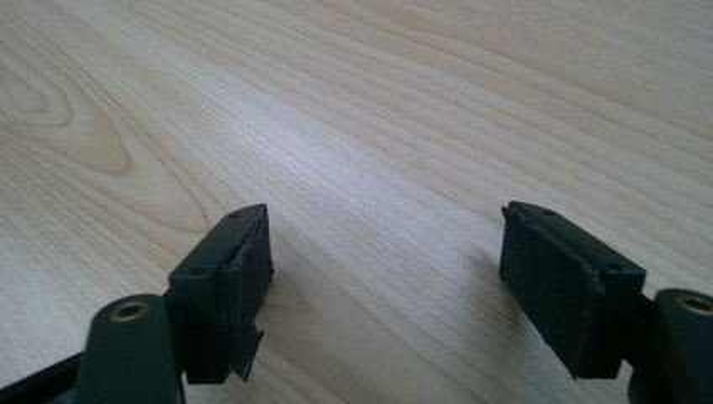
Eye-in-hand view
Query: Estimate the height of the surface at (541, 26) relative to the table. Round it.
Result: Its height is 0.00 m.
